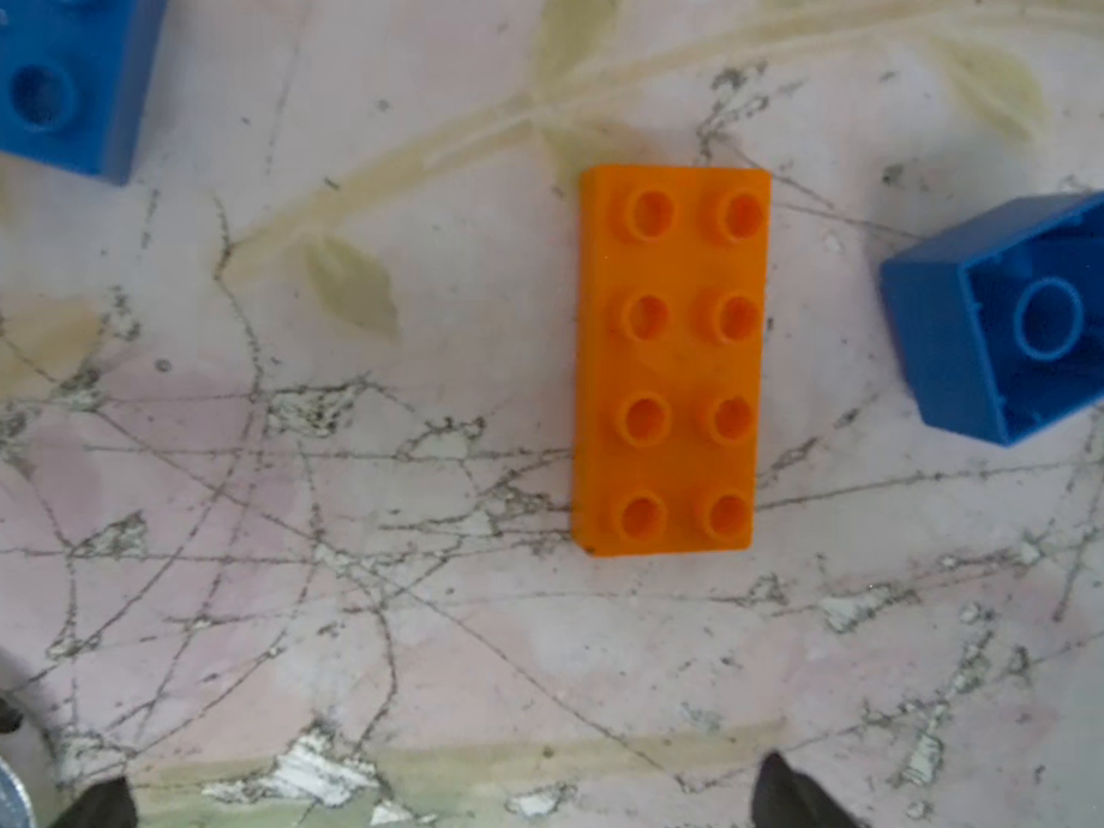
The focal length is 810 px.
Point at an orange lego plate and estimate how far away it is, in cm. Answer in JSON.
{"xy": [677, 226], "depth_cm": 13.6}
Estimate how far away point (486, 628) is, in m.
0.150
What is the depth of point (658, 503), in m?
0.137
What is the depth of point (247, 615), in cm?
14.2
